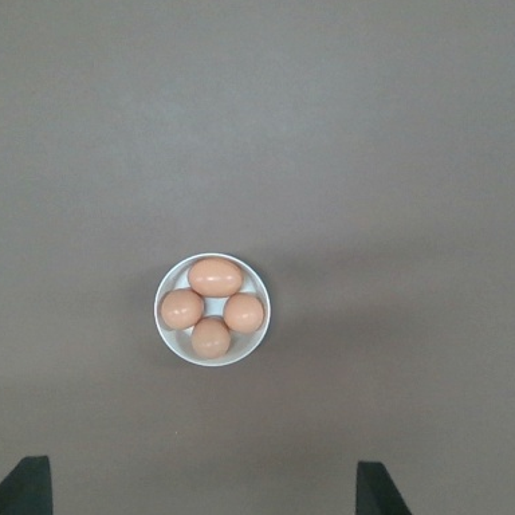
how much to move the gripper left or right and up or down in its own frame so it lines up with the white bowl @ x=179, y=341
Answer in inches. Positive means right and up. [-2.1, -1.8]
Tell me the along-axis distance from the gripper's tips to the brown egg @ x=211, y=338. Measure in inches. 14.3
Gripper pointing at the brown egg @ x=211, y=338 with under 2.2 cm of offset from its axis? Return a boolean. false
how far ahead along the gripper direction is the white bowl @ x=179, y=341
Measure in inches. 15.0
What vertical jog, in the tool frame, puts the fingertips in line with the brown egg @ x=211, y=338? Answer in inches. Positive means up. -1.5
